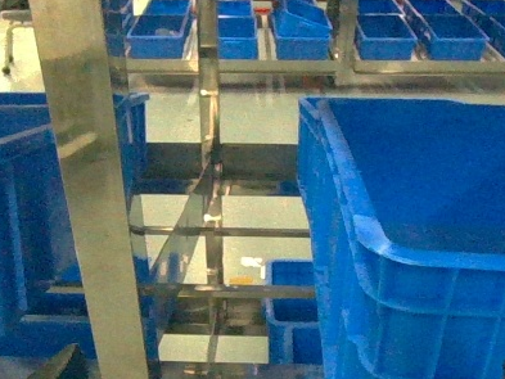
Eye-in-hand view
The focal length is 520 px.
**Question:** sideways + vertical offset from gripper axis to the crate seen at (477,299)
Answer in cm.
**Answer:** right by 9.4 centimeters and down by 8.0 centimeters

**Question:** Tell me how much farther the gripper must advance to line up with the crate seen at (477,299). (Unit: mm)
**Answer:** 120 millimeters

